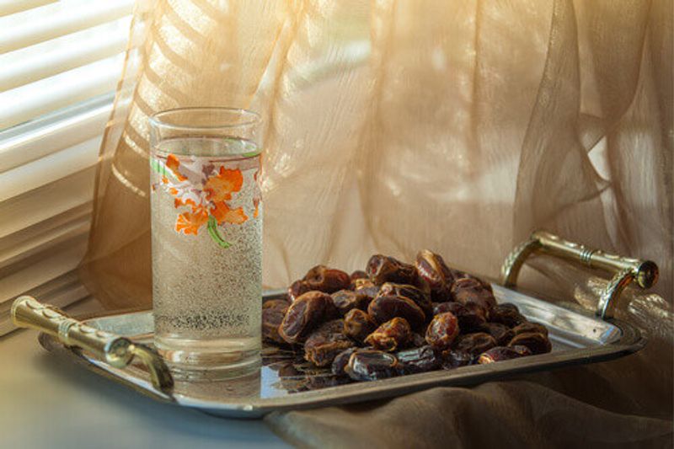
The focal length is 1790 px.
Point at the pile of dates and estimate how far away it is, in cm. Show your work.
Position in the image: (398, 318)
Edges: (262, 313), (545, 328)
Apparent size = sqrt((545 - 262)**2 + (328 - 313)**2) = 283 px
True size ~ 16.2 cm
Distance from the camera = focal length * true size / apparent size = 1790 * 16.2 / 283 = 102.5 cm
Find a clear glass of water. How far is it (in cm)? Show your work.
Position in the image: (207, 239)
Edges: (205, 108), (207, 378)
Apparent size = sqrt((207 - 205)**2 + (378 - 108)**2) = 270 px
True size ~ 14.5 cm
Distance from the camera = focal length * true size / apparent size = 1790 * 14.5 / 270 = 96.1 cm
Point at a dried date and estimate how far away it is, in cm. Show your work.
Position in the image: (307, 316)
Edges: (280, 336), (331, 297)
Apparent size = sqrt((331 - 280)**2 + (336 - 297)**2) = 64 px
True size ~ 3.6 cm
Distance from the camera = focal length * true size / apparent size = 1790 * 3.6 / 64 = 100.7 cm
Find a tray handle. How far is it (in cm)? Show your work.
Position in the image: (90, 339)
Edges: (13, 304), (173, 380)
Apparent size = sqrt((173 - 13)**2 + (380 - 304)**2) = 177 px
True size ~ 9.3 cm
Distance from the camera = focal length * true size / apparent size = 1790 * 9.3 / 177 = 94.1 cm
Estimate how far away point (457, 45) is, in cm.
120.4
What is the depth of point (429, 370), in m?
0.985
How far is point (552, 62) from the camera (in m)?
1.172
